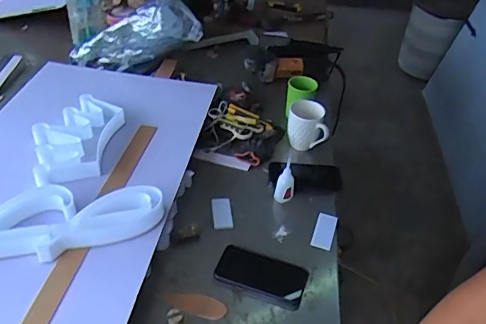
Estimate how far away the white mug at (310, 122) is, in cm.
112.1
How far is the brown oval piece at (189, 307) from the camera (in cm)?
80.5
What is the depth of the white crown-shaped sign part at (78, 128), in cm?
99.3
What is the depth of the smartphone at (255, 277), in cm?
85.0
